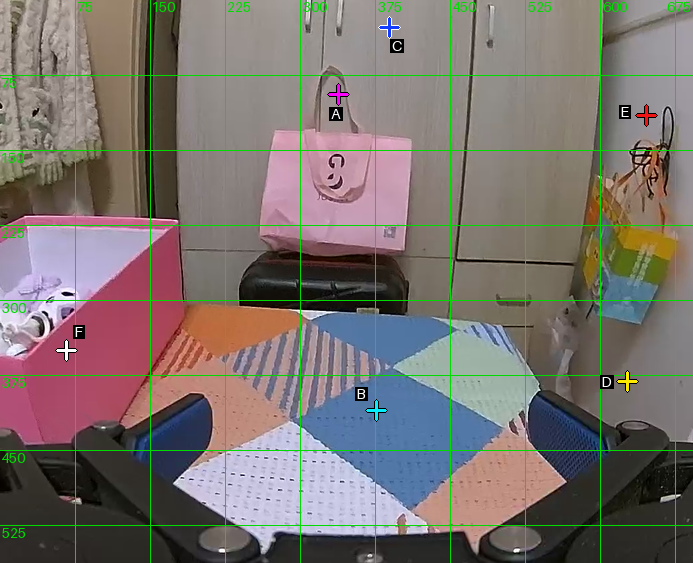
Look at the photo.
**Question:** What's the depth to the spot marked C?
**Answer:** About 1039mm

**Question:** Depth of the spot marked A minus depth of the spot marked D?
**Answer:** About 171mm

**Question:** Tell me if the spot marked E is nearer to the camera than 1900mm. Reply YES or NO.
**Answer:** YES

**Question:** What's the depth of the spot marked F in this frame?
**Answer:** About 267mm

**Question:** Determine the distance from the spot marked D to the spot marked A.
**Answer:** About 920mm

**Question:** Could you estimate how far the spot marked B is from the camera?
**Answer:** About 389mm

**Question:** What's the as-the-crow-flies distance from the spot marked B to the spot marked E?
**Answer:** About 937mm

